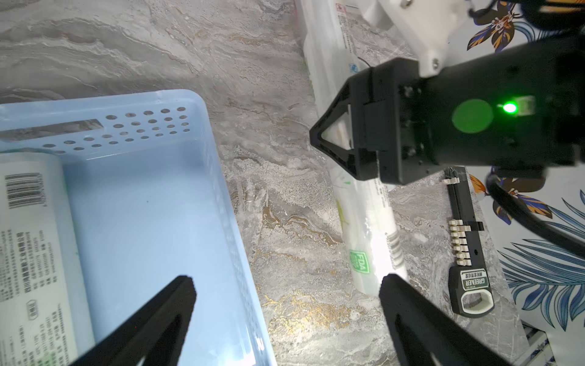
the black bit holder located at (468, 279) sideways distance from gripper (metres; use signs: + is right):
0.32
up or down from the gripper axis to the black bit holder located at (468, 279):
down
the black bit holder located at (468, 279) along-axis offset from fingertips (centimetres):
18
